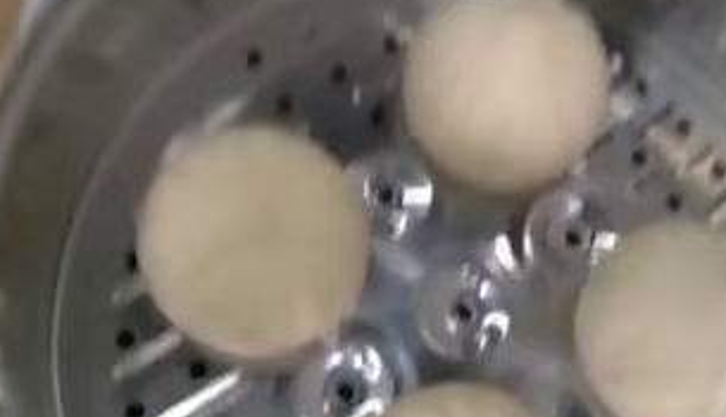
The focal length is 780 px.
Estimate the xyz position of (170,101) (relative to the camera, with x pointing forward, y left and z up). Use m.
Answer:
(0.298, 0.071, 0.039)

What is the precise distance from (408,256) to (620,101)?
10.7 centimetres

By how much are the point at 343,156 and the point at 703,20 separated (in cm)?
14.2

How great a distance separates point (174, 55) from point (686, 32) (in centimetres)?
19.2

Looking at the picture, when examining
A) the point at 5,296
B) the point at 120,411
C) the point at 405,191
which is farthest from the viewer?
the point at 405,191

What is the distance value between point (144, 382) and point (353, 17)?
0.525ft

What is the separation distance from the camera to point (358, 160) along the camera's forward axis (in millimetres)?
295

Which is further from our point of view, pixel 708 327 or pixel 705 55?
pixel 705 55

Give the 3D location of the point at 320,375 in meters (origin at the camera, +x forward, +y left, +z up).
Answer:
(0.265, 0.014, -0.057)

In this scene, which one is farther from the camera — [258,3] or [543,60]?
[258,3]

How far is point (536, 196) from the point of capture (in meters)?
0.288

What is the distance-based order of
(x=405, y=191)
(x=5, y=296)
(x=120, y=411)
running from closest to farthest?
(x=5, y=296) < (x=120, y=411) < (x=405, y=191)

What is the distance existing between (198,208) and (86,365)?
67 mm

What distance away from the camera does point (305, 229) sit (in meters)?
0.246

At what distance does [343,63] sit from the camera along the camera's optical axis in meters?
0.310

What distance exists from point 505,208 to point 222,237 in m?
0.106

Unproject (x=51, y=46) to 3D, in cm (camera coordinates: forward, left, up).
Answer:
(23.3, 8.9, 4.6)

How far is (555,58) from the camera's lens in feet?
0.863

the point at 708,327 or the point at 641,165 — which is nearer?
the point at 708,327

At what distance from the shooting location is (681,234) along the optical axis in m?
0.253

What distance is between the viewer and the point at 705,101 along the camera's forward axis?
30.2 cm

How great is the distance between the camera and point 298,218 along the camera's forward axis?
0.246 meters

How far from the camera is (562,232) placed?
0.943 ft
